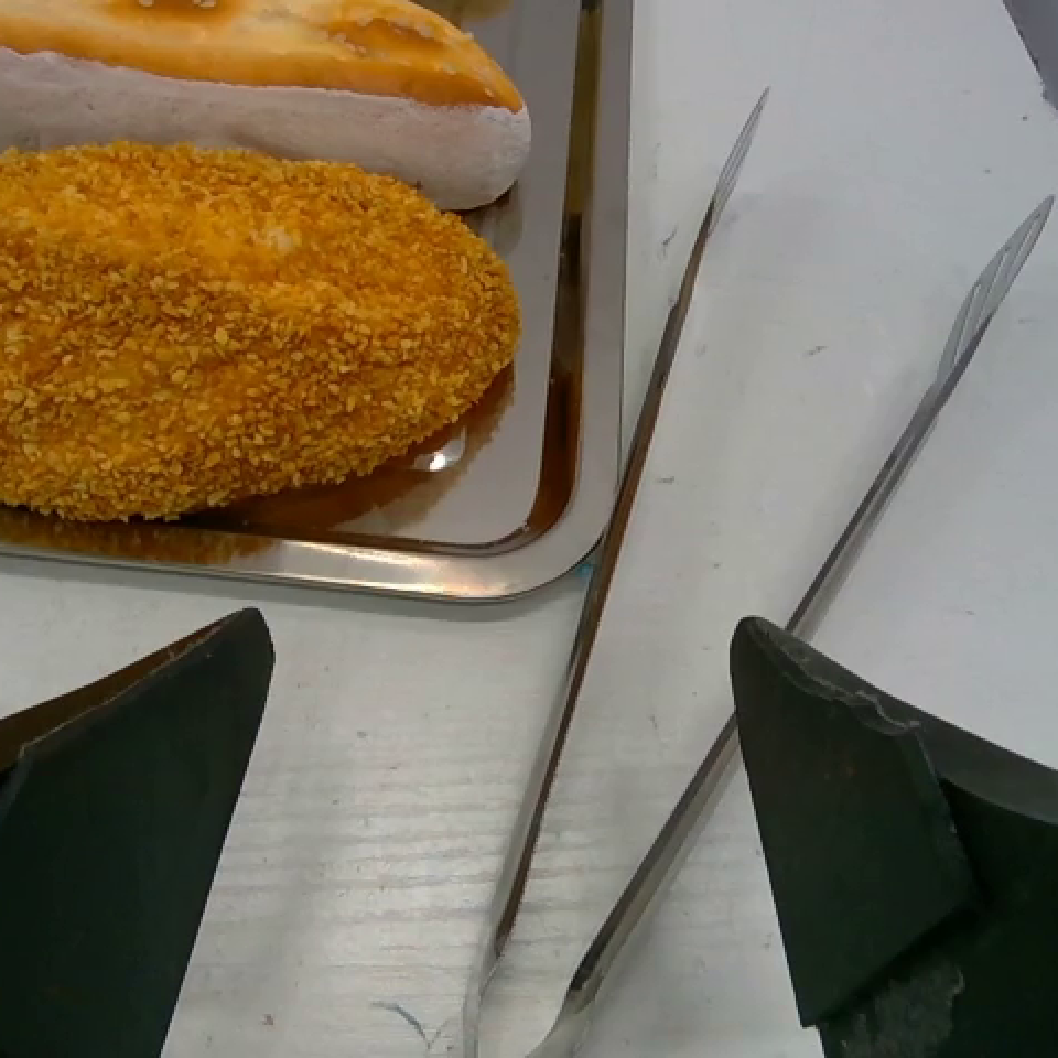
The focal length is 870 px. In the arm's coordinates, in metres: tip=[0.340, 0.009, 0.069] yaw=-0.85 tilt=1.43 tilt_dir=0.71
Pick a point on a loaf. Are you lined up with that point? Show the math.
Loaf: at (378, 87)
Where the gripper would land, going straight down: (483, 739)
Offset right in the picture ≈ -0.038 m
Offset up in the picture ≈ 0.169 m
Picture right, in the arm's axes = (cos(yaw), sin(yaw)) = (cos(-0.85), sin(-0.85)) = (0.660, -0.751)
Picture up, in the arm's axes = (-sin(yaw), cos(yaw)) = (0.751, 0.660)
Move = offset right × picture right + offset up × picture up = -0.038 × (0.660, -0.751) + 0.169 × (0.751, 0.660) = (0.102, 0.140) m
Goal = tip + move = (0.340, 0.009) + (0.102, 0.140) = (0.442, 0.149) m
Length of the move = √(0.102² + 0.140²) = 0.173 m
Lined up (within 0.02 m)? 0.173 ≥ 0.02, so no
